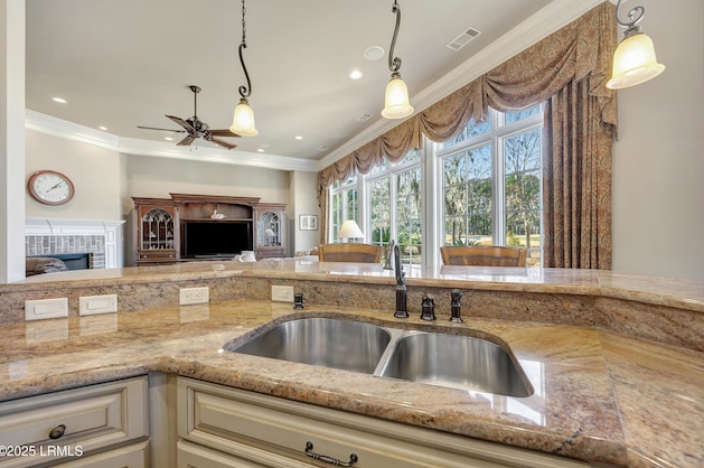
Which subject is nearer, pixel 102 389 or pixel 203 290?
pixel 102 389

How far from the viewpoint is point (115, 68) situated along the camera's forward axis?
2.99 metres

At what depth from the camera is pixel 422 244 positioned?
3.89 meters

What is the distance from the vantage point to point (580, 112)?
2103 millimetres

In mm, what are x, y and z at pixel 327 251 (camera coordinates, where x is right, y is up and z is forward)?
(-225, -162, 2677)

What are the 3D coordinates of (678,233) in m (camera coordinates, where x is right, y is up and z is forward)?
(1.92, 0.00, 1.69)

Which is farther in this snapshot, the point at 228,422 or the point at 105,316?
the point at 105,316

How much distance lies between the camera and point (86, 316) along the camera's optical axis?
1.18 m

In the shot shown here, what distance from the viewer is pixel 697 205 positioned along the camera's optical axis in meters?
1.61

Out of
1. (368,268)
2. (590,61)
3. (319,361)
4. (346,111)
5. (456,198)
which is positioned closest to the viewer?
(319,361)

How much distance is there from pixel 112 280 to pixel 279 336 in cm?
76

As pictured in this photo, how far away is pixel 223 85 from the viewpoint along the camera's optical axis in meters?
3.38

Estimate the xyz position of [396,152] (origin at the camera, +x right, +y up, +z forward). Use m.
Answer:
(0.64, 1.15, 4.11)

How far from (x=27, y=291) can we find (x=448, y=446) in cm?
156

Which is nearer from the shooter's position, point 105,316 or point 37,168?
point 105,316

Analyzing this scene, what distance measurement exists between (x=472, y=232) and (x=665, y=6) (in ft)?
6.90

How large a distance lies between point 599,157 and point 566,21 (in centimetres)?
108

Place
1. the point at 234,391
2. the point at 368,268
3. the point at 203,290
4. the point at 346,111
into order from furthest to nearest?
the point at 346,111 > the point at 368,268 > the point at 203,290 > the point at 234,391

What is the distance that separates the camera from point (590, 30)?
79.0 inches

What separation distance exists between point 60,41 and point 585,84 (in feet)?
14.1

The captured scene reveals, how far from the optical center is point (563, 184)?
85.9 inches

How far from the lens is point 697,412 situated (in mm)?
516

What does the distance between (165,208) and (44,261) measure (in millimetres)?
2184
